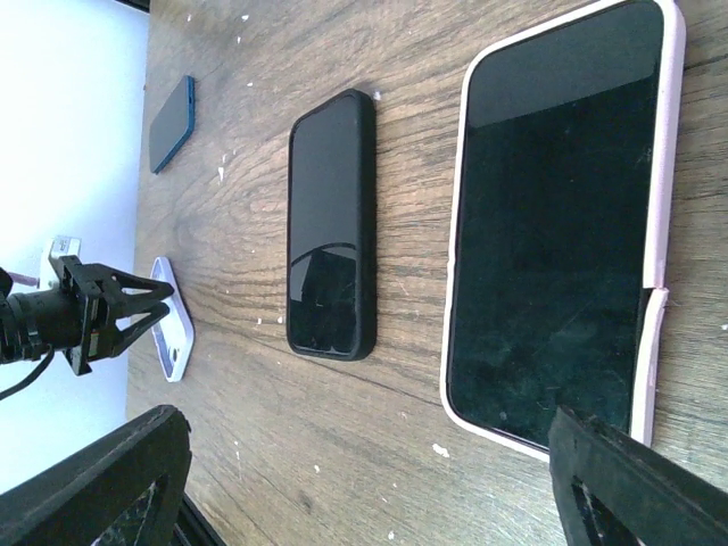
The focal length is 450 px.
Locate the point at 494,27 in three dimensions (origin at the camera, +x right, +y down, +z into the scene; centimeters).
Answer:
(5.6, -10.4, 18.7)

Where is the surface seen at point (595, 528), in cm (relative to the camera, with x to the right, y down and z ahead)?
(4.2, 4.6, 7.9)

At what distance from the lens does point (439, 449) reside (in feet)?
0.66

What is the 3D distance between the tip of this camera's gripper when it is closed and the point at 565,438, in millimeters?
40

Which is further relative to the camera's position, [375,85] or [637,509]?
[375,85]

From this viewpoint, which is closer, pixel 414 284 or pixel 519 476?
pixel 519 476

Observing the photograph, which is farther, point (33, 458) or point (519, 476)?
point (33, 458)

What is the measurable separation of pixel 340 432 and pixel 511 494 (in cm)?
11.2

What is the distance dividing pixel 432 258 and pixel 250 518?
0.27 meters

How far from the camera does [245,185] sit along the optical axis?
378 mm

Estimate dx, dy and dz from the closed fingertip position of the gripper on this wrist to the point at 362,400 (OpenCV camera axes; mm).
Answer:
(-1, 36, 149)

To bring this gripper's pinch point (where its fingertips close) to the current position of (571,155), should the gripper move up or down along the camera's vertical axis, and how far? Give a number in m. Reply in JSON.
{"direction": "up", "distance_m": 0.074}

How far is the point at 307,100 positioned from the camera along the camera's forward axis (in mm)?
305

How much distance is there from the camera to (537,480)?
0.16 metres

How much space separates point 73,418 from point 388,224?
712 mm

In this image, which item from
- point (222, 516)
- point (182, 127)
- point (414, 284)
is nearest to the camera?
point (414, 284)

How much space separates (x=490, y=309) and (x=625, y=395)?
0.172ft

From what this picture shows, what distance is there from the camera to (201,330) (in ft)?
1.46

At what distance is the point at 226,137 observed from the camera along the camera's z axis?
16.38 inches

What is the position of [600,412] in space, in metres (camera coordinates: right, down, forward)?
(0.073, 0.043, 0.136)

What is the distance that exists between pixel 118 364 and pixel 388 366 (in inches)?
26.33

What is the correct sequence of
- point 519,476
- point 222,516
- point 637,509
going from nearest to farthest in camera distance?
point 637,509 < point 519,476 < point 222,516

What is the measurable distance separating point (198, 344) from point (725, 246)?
1.405 ft

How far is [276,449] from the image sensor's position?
31.5 centimetres

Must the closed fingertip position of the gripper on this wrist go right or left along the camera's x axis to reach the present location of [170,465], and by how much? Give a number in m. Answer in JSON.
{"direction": "left", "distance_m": 0.039}

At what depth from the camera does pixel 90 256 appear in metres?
0.71

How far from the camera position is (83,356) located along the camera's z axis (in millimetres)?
409
